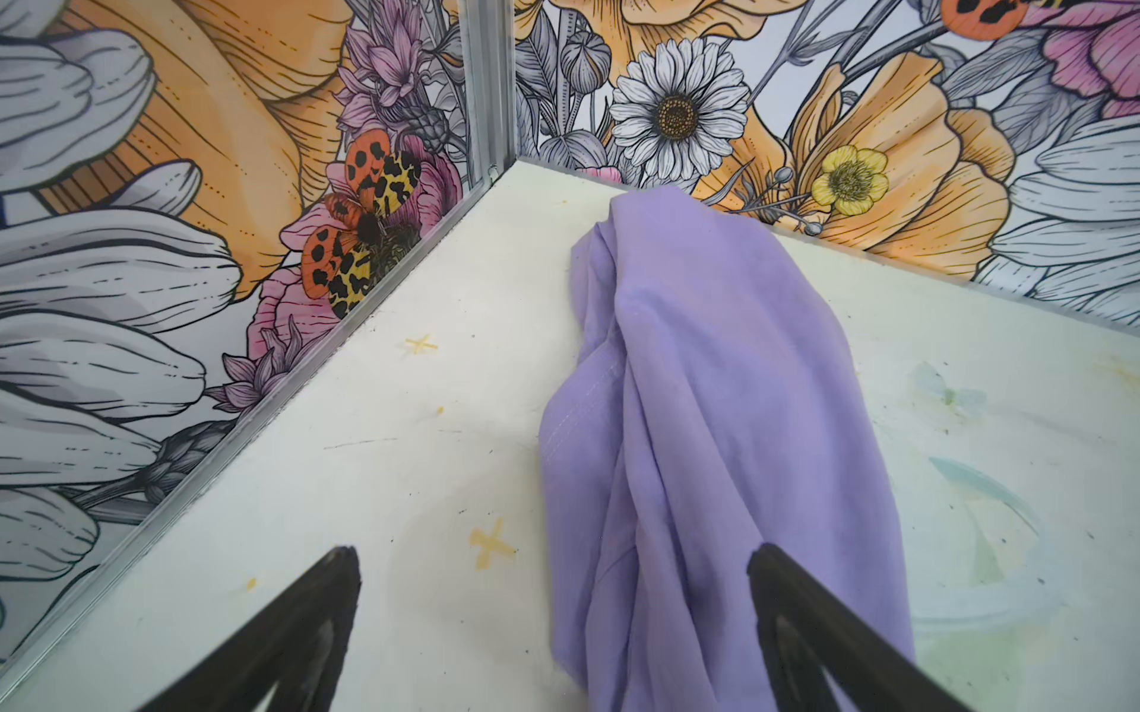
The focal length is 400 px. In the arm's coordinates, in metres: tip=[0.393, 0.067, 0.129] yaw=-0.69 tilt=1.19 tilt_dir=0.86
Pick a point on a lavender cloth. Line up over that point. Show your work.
Lavender cloth: at (706, 438)
Where the gripper would land: (540, 645)
Error right in the picture ≈ 0.077 m
Error up in the picture ≈ 0.069 m
Picture right, in the arm's axes = (cos(yaw), sin(yaw)) = (cos(-0.69), sin(-0.69)) = (0.771, -0.637)
Picture up, in the arm's axes = (-sin(yaw), cos(yaw)) = (0.637, 0.771)
Move = error right · picture right + error up · picture up = 0.077 · (0.771, -0.637) + 0.069 · (0.637, 0.771) = (0.103, 0.004) m
New position = tip + move = (0.393, 0.067) + (0.103, 0.004) = (0.496, 0.071) m
Distance to move = √(0.103² + 0.004²) = 0.103 m
Lined up already (within 0.02 m)? 0.103 ≥ 0.02, so no
